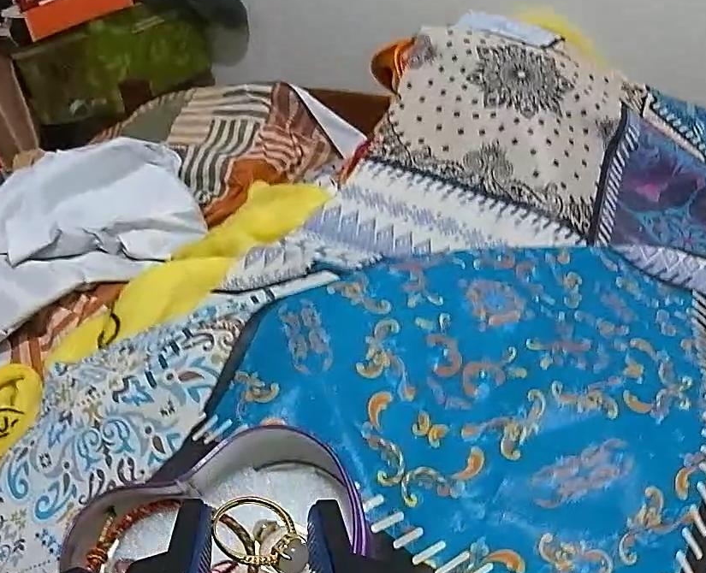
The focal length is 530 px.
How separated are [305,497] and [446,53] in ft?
1.59

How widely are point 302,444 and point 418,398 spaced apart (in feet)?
0.20

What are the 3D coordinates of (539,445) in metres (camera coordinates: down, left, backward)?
(0.060, -0.077, -0.198)

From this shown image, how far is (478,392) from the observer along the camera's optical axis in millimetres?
219

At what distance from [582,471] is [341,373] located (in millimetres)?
107

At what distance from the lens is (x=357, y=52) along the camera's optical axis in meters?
1.43

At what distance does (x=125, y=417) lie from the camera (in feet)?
0.72

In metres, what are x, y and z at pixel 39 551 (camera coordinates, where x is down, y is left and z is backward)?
(0.117, 0.140, -0.186)

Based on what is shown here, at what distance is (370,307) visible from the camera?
0.24 m

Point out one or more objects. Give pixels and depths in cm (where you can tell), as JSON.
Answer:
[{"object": "patchwork bedspread", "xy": [524, 354], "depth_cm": 23.3}, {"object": "purple-rimmed tin", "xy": [353, 499]}]

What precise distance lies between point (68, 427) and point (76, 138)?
149.4 centimetres

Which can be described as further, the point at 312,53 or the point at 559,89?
the point at 312,53

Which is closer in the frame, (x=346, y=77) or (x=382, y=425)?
(x=382, y=425)

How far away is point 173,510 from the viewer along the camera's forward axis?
15.8 centimetres

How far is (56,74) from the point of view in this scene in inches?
49.92

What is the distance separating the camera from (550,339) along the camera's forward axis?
0.24 meters

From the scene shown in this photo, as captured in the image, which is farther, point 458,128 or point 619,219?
point 458,128

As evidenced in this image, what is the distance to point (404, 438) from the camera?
20.0 cm
